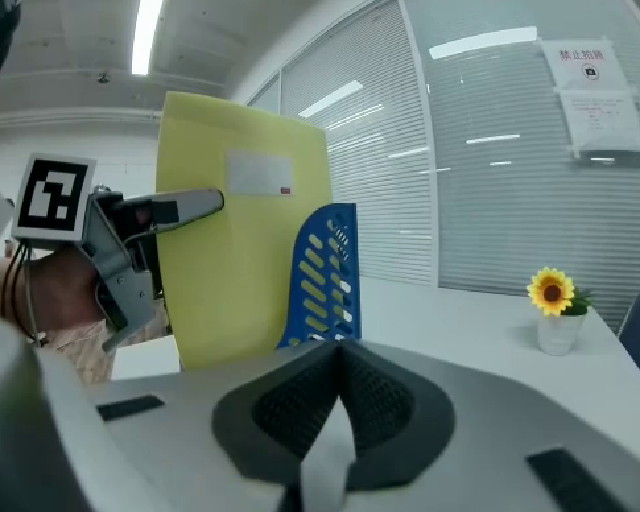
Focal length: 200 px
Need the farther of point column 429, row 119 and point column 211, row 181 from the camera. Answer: point column 429, row 119
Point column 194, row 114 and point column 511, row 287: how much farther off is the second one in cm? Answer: 36.7
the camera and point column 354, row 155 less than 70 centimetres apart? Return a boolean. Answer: false
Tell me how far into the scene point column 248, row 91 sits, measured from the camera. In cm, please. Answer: 169.2
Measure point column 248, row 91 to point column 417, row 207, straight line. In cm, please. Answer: 215.8
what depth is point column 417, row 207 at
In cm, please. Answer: 76.8
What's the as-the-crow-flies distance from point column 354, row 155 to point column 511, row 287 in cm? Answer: 93.2
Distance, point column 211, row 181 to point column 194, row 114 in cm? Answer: 8.7
